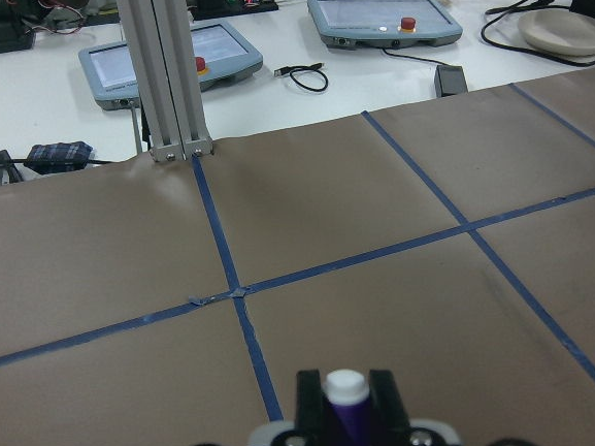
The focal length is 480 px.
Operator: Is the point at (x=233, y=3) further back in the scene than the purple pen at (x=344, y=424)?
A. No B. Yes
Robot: B. Yes
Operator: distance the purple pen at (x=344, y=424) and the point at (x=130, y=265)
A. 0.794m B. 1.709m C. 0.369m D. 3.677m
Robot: C. 0.369m
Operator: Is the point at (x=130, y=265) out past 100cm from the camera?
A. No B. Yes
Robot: A. No
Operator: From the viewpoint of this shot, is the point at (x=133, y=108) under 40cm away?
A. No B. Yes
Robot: A. No
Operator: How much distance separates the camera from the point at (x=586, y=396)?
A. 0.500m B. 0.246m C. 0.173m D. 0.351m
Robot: D. 0.351m
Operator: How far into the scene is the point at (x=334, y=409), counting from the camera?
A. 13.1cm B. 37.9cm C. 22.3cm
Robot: A. 13.1cm
